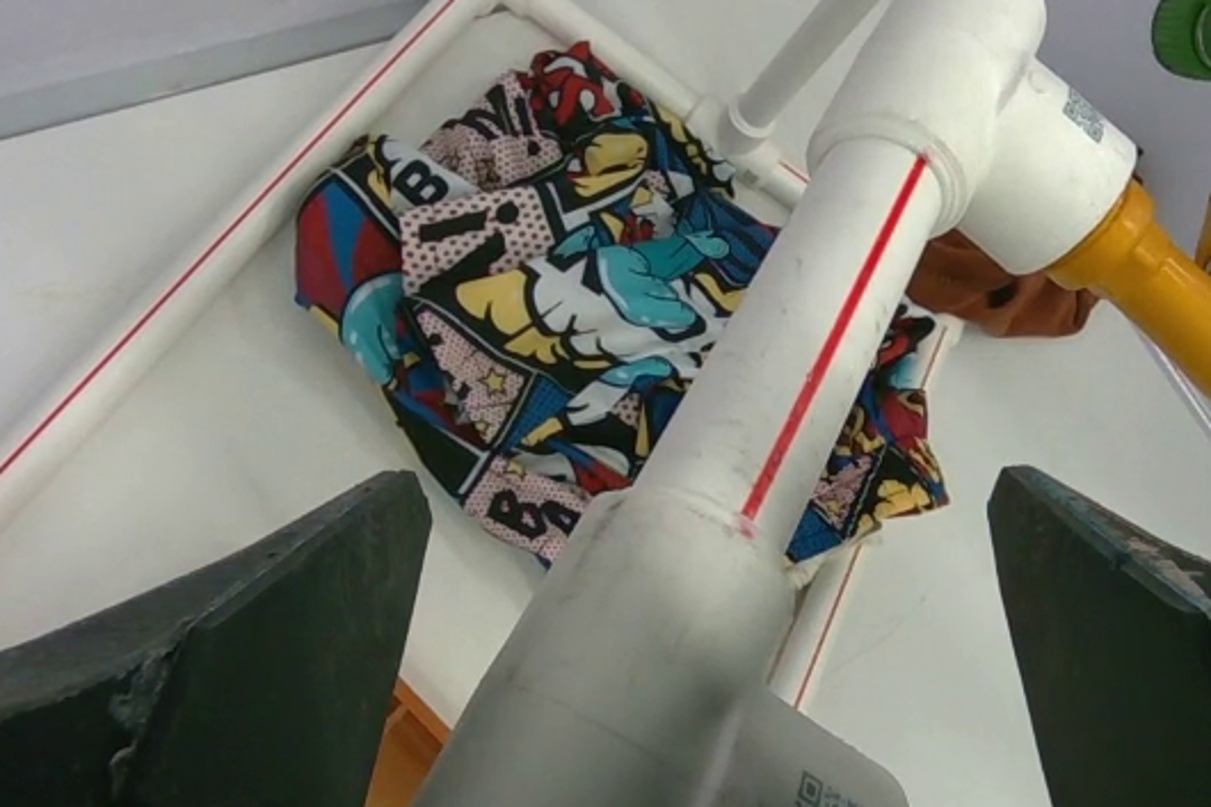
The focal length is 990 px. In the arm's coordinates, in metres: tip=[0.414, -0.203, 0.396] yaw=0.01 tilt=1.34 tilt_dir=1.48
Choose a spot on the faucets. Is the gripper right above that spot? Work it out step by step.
Faucets: pixel (1198, 323)
Going straight down, the gripper lands at: (704, 483)
Offset right in the image ≈ 0.124 m
Offset up in the image ≈ 0.055 m
Image right, in the arm's axes = (cos(yaw), sin(yaw)) = (cos(0.01), sin(0.01)) = (1.000, 0.010)
Image up, in the arm's axes = (-sin(yaw), cos(yaw)) = (-0.010, 1.000)
Move = offset right × image right + offset up × image up = 0.124 × (1.000, 0.010) + 0.055 × (-0.010, 1.000) = (0.123, 0.056) m
Target = tip + move = (0.414, -0.203) + (0.123, 0.056) = (0.537, -0.147) m
Distance to move = √(0.123² + 0.056²) = 0.135 m
Lined up (within 0.02 m)? 0.135 ≥ 0.02, so no
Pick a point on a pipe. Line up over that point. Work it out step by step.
Pipe: pixel (809, 357)
Going straight down, the gripper lands at: (704, 483)
Offset right in the image ≈ 0.016 m
Offset up in the image ≈ 0.022 m
Image right, in the arm's axes = (cos(yaw), sin(yaw)) = (cos(0.01), sin(0.01)) = (1.000, 0.010)
Image up, in the arm's axes = (-sin(yaw), cos(yaw)) = (-0.010, 1.000)
Move = offset right × image right + offset up × image up = 0.016 × (1.000, 0.010) + 0.022 × (-0.010, 1.000) = (0.016, 0.022) m
Target = tip + move = (0.414, -0.203) + (0.016, 0.022) = (0.430, -0.181) m
Distance to move = √(0.016² + 0.022²) = 0.027 m
Already lined up (within 0.02 m)? 0.027 ≥ 0.02, so no
